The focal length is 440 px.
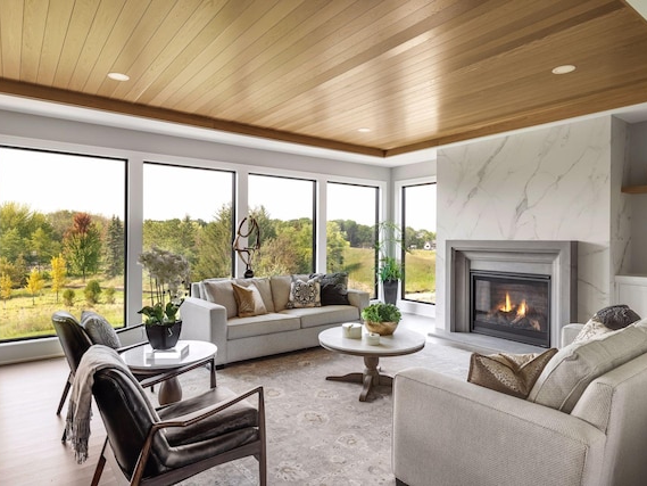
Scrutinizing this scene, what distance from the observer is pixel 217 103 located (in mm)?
4470

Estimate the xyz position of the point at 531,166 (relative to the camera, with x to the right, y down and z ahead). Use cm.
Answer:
(238, -87, 503)

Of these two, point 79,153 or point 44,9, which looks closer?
point 44,9

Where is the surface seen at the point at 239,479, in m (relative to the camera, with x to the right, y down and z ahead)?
(-0.46, 1.29, 2.43)

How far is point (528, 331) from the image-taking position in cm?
516

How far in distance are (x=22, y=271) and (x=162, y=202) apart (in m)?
1.62

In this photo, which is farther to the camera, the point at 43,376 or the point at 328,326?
the point at 328,326

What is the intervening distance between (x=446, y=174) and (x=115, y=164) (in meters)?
4.14

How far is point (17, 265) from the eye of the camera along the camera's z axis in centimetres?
464

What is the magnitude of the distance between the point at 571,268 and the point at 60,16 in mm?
4856

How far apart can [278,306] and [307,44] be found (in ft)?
10.4

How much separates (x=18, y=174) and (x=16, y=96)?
101cm

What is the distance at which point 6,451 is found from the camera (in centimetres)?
278

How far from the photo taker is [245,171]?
6072 mm

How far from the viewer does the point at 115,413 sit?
1764 millimetres

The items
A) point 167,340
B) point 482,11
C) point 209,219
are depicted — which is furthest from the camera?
point 209,219

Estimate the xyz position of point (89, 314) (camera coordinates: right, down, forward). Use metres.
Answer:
(-1.53, 0.47, 2.94)

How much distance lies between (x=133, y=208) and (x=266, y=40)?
3.05m

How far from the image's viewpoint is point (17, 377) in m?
4.14

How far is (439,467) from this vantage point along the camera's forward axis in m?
2.06

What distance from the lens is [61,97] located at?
4.16 metres

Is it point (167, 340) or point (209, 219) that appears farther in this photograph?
point (209, 219)

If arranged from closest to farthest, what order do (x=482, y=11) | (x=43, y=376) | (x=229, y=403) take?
(x=229, y=403) → (x=482, y=11) → (x=43, y=376)
